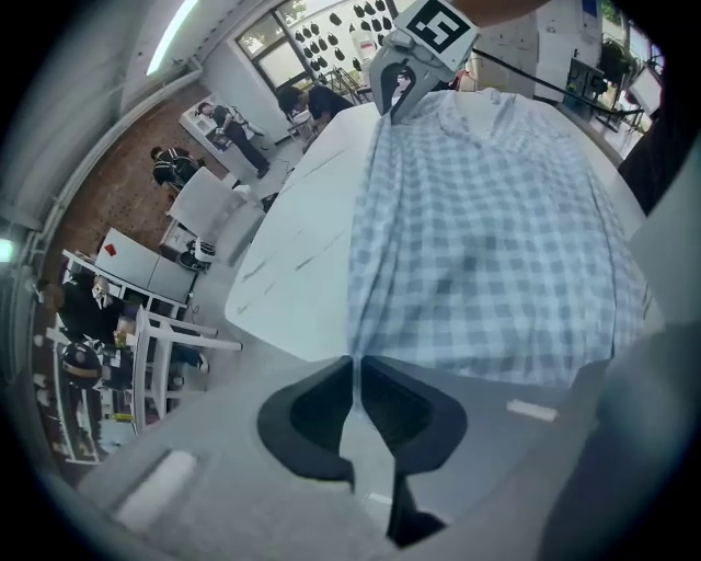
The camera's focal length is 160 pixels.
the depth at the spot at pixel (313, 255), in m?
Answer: 0.200 m
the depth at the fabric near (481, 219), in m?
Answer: 0.142 m
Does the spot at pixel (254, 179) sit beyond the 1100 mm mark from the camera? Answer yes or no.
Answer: yes
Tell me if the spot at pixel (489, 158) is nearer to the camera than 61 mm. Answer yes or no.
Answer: no
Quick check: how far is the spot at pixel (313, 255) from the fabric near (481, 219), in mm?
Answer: 193 mm
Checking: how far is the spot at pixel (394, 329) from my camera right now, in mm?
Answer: 124 mm
